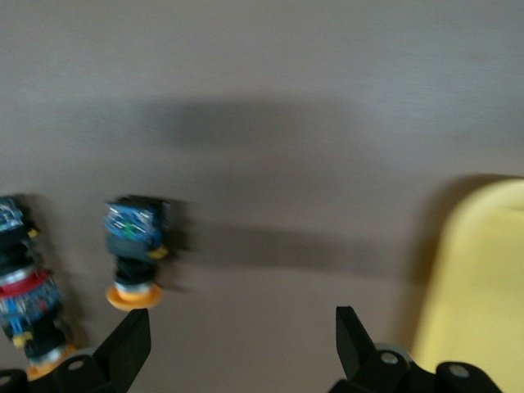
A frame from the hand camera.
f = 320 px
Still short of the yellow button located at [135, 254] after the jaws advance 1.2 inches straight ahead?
yes

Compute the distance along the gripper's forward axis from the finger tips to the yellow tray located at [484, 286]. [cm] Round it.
approximately 5 centimeters

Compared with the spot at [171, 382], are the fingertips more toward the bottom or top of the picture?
top

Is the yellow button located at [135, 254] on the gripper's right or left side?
left

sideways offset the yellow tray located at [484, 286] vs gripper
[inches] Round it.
right by 6 inches

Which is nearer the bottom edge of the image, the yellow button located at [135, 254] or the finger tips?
the finger tips

